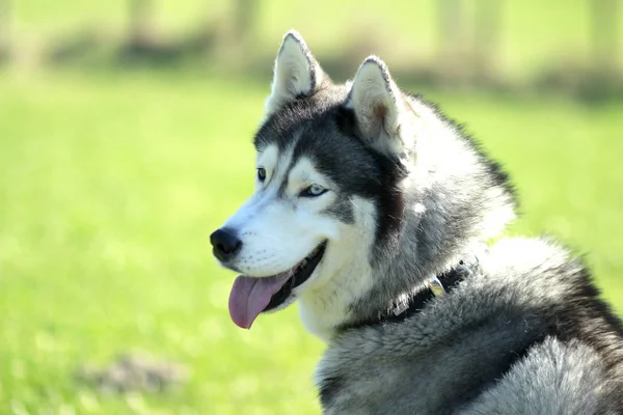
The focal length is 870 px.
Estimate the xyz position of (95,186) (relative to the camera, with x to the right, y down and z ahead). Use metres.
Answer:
(-3.25, -0.32, 13.02)

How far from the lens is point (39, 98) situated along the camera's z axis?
19656mm

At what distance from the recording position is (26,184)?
1259cm

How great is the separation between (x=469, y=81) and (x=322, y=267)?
767 inches

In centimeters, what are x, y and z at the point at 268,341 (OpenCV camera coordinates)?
(-37, 116, 746)

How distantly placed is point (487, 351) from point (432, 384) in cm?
28

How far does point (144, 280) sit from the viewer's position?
29.3 ft

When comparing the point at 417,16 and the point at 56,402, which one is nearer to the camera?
the point at 56,402

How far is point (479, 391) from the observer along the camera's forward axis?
367cm

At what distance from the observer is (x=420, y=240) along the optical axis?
4.07m

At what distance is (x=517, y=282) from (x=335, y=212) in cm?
90

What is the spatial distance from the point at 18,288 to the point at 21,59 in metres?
16.0

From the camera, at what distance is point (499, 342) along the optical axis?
3.79 m

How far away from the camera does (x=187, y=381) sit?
618 centimetres

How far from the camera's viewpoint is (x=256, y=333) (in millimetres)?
7629

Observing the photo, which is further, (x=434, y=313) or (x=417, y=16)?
(x=417, y=16)

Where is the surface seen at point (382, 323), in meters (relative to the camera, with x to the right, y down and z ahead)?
(0.34, 0.55, 4.11)

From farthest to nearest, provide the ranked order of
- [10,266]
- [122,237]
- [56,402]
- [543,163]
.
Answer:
[543,163], [122,237], [10,266], [56,402]

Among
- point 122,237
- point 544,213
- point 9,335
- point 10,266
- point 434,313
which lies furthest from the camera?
point 544,213

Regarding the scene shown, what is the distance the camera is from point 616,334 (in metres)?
3.81

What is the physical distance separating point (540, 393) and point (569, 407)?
0.13 m

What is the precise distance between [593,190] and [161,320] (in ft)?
30.0

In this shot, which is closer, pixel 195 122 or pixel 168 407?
pixel 168 407
